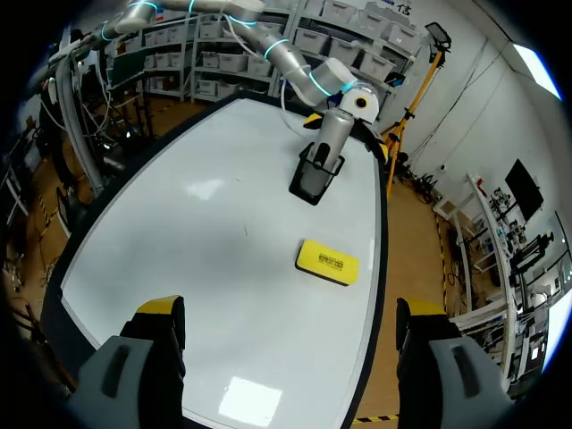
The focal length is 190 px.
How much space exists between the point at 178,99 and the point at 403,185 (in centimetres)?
337.9

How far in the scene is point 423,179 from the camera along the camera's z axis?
226.3 cm

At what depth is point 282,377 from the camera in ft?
0.671

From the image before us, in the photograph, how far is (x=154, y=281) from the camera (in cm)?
23.2

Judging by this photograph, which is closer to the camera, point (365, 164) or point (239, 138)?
point (239, 138)

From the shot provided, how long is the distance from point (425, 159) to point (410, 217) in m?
1.054

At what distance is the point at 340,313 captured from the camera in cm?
28.5

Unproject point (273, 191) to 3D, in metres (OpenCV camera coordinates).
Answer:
(-0.035, -0.057, 0.397)

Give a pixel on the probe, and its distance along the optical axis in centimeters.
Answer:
[328,134], 30.9 centimeters

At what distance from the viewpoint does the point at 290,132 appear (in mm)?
556

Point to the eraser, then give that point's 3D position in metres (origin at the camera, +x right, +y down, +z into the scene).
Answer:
(328, 261), at (0.063, 0.072, 0.307)

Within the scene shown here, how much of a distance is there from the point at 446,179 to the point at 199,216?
315.9 centimetres

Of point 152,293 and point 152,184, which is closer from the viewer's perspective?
point 152,293

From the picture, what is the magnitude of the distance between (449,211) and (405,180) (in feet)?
2.921

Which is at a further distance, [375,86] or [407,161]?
[407,161]

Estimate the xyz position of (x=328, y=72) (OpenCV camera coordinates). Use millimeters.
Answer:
(92, -356, 353)

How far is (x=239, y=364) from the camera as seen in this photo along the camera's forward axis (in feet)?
0.667

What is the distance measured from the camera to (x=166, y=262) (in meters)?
0.257

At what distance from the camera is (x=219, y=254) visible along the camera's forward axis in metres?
0.293
